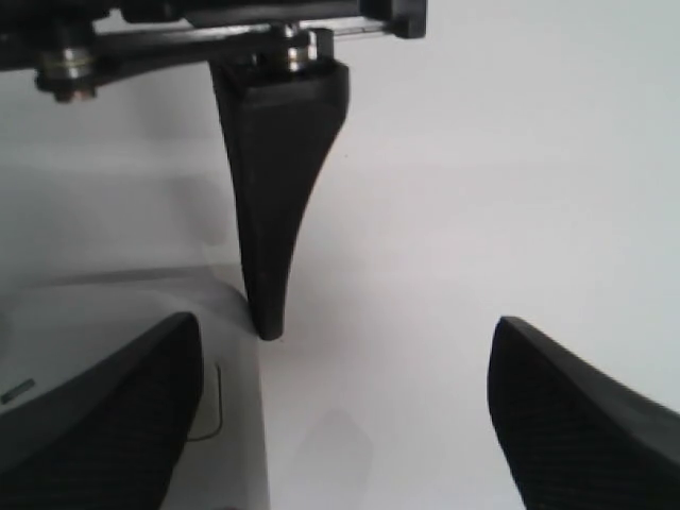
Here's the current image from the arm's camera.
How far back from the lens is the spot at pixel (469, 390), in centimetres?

Estimated at 17.1 cm.

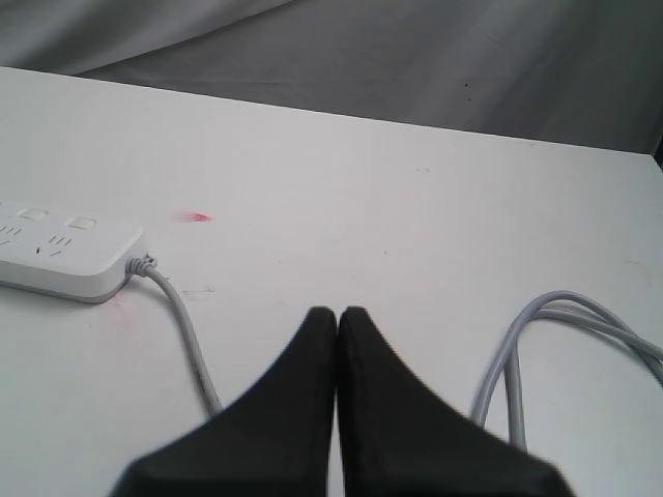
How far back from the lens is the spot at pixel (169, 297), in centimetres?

Estimated at 37.5 cm.

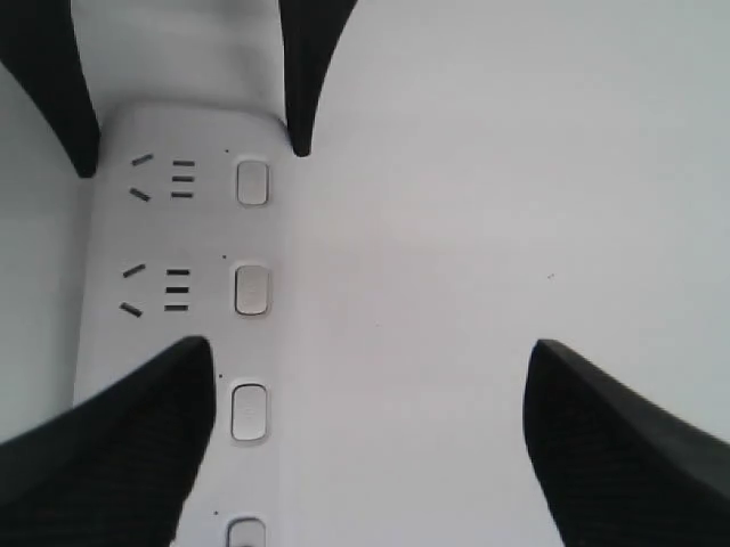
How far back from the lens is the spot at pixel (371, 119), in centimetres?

Estimated at 26.3 cm.

